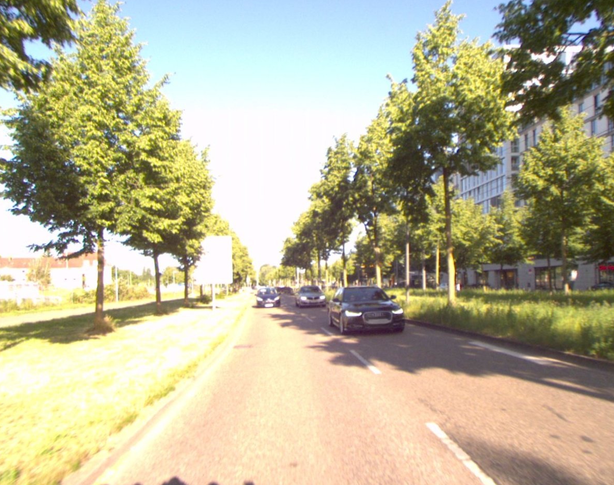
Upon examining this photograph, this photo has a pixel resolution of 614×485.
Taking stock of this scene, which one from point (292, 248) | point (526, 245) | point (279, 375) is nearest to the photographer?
point (279, 375)

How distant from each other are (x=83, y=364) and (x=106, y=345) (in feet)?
12.0

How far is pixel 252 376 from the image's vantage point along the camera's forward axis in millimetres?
8727

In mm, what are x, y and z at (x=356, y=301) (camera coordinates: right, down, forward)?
(1669, 2065, 16064)

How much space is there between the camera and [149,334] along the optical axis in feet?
50.8

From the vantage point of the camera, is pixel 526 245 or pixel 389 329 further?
pixel 526 245

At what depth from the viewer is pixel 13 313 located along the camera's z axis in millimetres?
28551

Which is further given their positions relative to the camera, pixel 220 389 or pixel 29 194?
pixel 29 194

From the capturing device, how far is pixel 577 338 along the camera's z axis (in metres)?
9.19

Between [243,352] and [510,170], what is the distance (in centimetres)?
7623

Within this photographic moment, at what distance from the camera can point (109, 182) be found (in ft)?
48.3

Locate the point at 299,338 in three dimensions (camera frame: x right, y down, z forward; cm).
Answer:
(-24, 301, 1444)

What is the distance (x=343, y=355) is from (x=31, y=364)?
720 centimetres

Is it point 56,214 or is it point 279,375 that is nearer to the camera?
point 279,375

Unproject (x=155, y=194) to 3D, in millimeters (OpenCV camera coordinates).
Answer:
(-5149, -1545, 16031)

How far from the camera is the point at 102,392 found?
7087 millimetres

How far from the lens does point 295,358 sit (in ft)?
34.8

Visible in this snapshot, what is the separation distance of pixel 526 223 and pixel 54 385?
161ft

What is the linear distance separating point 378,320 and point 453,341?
258cm

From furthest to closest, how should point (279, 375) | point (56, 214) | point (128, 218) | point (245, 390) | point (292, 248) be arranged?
point (292, 248) → point (128, 218) → point (56, 214) → point (279, 375) → point (245, 390)

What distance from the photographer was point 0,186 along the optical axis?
1503 cm

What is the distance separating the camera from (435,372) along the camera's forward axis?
8.35 meters

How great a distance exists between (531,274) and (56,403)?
79269mm
